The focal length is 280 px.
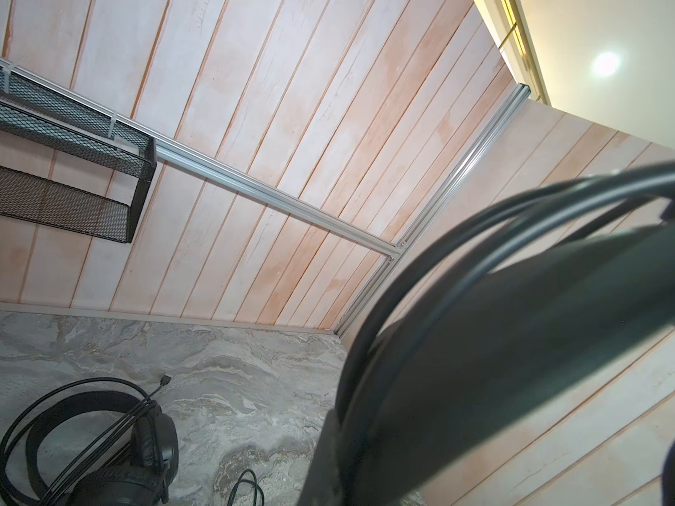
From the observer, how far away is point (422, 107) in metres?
0.73

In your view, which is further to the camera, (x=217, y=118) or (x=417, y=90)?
(x=417, y=90)

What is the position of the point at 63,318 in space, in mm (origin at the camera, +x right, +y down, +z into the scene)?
(-530, 118, 565)

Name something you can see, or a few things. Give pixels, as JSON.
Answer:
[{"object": "headband", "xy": [519, 333]}, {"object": "smooth-cupped headphones", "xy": [94, 447]}]

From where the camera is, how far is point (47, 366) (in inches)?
19.31

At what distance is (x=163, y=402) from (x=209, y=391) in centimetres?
9.0

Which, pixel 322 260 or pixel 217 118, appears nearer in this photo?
pixel 217 118

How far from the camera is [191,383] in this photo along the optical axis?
604 millimetres

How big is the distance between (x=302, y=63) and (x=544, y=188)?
23.64 inches

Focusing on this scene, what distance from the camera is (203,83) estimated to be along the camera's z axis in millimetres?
515

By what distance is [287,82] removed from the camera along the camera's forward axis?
57.3 cm

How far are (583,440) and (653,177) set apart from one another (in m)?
0.80

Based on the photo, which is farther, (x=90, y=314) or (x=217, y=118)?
(x=90, y=314)

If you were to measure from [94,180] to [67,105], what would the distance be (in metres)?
0.14

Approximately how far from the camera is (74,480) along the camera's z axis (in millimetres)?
351

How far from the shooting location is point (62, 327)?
0.55m

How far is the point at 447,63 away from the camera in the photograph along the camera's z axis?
0.70 meters

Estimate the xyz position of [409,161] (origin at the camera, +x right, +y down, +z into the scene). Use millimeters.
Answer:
(207, -243, 814)
